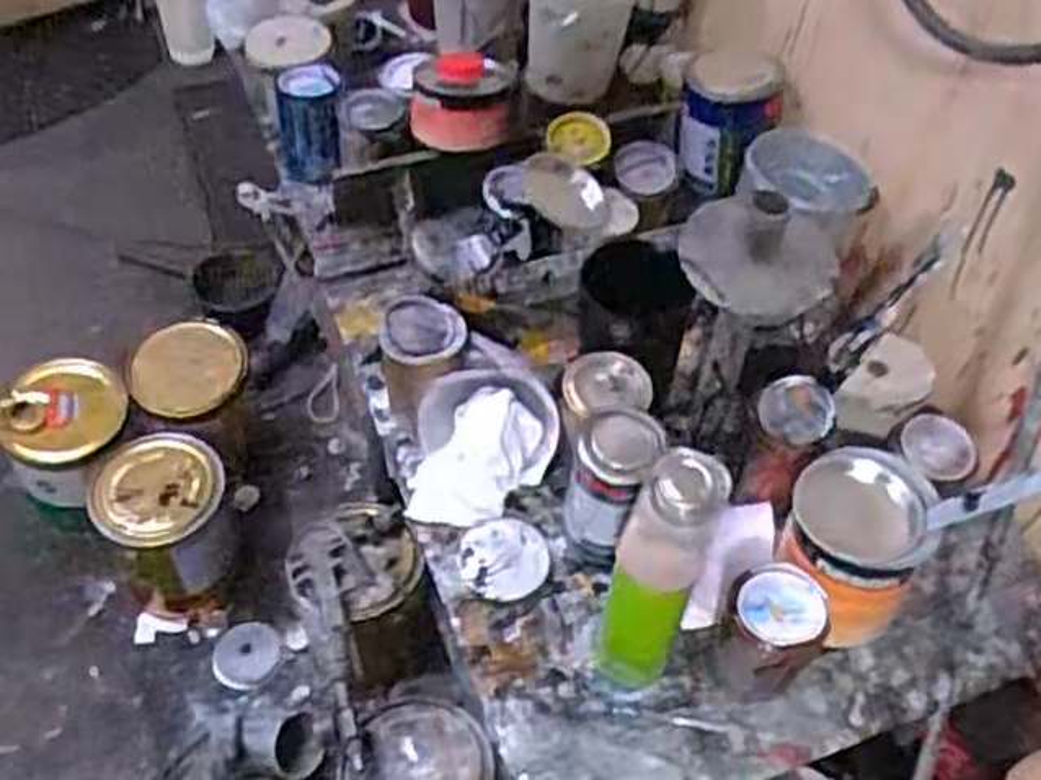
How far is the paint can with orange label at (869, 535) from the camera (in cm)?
86.2
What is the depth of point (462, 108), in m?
1.091
